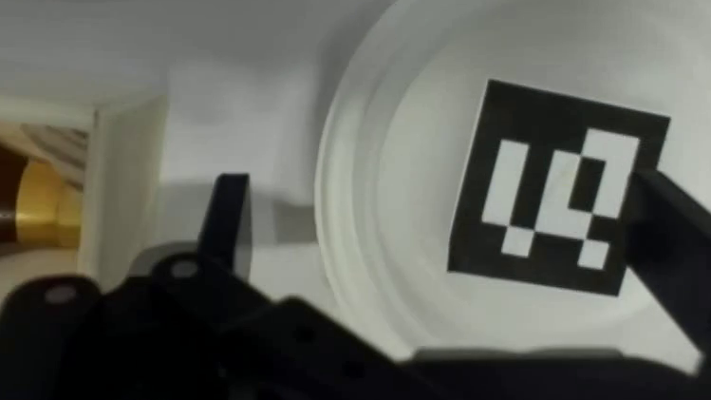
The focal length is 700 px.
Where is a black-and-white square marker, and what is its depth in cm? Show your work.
Pixel: (558, 151)
Opposite edges: (537, 283), (577, 98)
Size in pixels = √((577 - 537)² + (283 - 98)²) = 189 px
Actual size ≈ 5.7 cm
Distance = focal length · actual size / size in pixels = 700 · 5.7 / 189 = 21.1 cm
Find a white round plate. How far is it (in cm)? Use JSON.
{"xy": [605, 6], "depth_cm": 19.5}
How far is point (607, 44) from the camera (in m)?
0.198
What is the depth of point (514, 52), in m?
0.199
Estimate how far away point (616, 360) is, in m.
0.096
